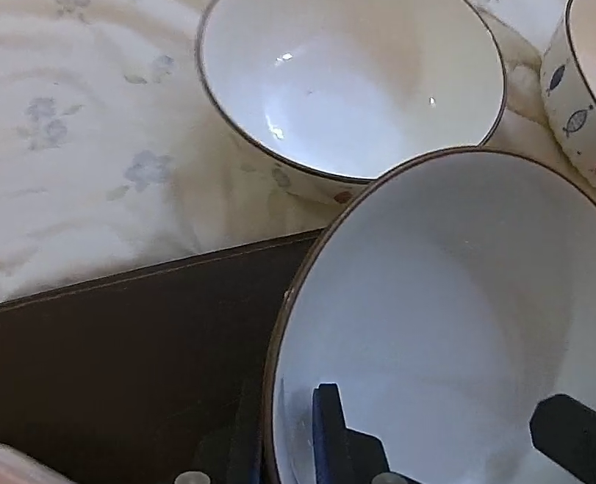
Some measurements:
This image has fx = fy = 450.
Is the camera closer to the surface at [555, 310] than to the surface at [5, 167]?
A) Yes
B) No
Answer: A)
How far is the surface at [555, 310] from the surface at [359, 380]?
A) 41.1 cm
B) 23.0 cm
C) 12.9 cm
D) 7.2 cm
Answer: D)
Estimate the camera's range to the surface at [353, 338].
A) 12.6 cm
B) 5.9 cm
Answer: A)
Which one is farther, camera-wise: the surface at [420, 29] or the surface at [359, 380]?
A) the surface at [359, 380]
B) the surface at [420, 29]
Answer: B)
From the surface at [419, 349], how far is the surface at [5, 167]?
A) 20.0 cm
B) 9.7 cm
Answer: A)
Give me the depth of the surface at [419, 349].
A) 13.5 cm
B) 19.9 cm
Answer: A)
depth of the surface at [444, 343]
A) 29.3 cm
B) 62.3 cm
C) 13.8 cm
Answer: C)
